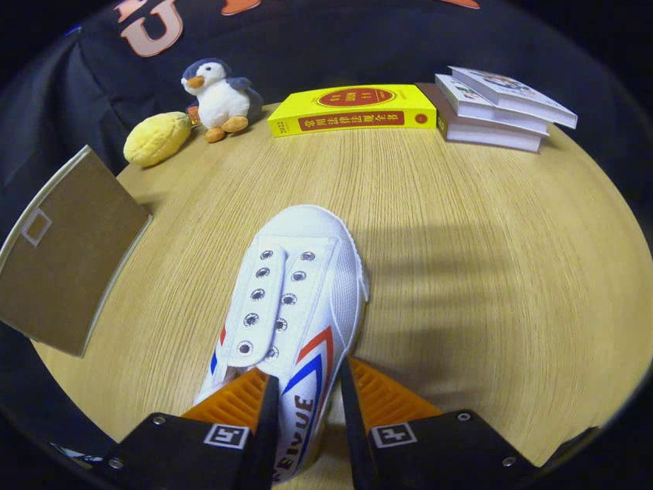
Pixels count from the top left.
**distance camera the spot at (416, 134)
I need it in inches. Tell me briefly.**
That's 12.4 inches.

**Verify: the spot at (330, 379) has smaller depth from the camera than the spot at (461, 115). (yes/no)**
yes

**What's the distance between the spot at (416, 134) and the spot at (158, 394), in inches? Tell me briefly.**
~18.1 inches

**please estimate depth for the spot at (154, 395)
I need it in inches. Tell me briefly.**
Roughly 6.0 inches from the viewpoint.

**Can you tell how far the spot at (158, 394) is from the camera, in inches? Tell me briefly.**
The spot at (158, 394) sits about 6.0 inches away.

